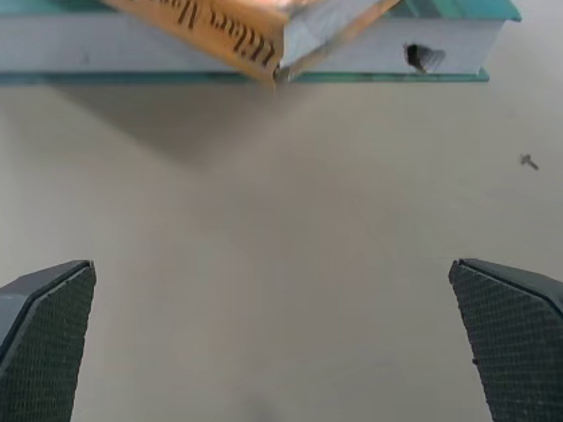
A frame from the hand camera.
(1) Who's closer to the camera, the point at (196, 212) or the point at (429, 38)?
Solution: The point at (196, 212)
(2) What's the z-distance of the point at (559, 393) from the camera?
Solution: 0.075 m
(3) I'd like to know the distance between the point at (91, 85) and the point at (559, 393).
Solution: 0.191 m
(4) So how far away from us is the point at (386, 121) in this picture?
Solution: 0.221 m
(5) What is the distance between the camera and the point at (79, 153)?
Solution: 0.182 m
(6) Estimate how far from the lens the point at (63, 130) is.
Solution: 0.189 m
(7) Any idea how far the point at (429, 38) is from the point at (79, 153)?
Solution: 0.155 m
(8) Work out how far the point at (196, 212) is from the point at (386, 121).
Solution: 0.093 m
